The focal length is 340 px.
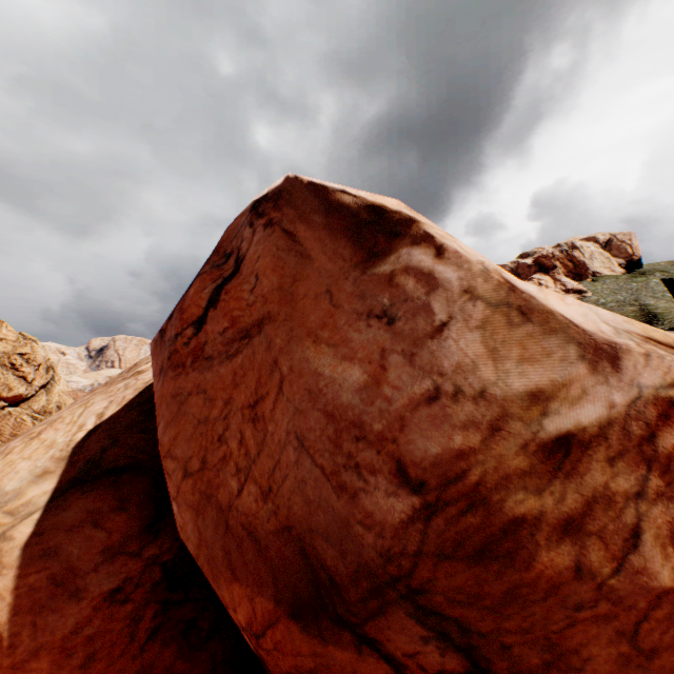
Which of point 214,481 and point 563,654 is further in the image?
point 214,481

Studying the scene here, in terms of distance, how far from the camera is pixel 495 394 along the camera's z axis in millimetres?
4027

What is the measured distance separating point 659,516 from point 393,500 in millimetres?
2757

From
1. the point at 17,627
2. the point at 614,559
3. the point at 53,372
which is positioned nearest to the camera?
the point at 614,559

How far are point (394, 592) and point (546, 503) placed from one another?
2.01 metres

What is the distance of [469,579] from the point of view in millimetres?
3750

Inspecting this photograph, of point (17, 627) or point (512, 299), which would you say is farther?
point (17, 627)

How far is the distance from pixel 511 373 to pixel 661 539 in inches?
85.6

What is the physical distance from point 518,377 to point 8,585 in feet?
36.2

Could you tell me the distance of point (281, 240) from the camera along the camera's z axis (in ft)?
21.0

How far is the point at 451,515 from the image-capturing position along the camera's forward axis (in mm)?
3844

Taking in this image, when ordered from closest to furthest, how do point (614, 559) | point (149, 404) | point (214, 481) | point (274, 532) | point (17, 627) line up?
point (614, 559) → point (274, 532) → point (214, 481) → point (17, 627) → point (149, 404)

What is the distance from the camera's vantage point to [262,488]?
5.50m

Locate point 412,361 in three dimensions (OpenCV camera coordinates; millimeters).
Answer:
(999, 328, 4473)

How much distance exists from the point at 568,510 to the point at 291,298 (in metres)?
4.79

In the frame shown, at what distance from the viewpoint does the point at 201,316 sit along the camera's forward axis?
24.5 feet

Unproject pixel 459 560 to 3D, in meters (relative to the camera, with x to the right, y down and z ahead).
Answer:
(1.37, 2.50, 3.77)

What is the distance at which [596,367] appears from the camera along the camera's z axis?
3.81m

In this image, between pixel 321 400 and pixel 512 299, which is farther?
pixel 321 400

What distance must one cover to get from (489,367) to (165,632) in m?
9.73

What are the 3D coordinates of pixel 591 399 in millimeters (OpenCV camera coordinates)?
(2848, 702, 3773)

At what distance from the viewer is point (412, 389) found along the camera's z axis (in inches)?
172

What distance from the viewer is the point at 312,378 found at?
518 cm
